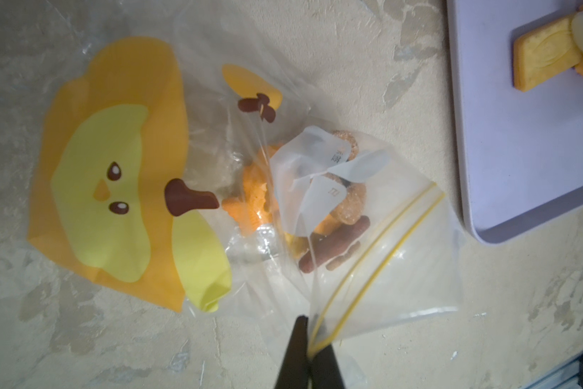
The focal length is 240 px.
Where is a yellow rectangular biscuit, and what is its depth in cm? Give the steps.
Pixel: (546, 51)
Endpoints: (534, 30), (554, 75)
Apparent size = √((554 - 534)² + (75 - 30)²) = 49 px
Actual size ≈ 3.8 cm
Distance = focal length · actual size / apparent size = 240 · 3.8 / 49 = 18.6 cm
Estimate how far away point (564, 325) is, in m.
0.289
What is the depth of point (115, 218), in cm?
11.3
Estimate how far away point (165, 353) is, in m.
0.176
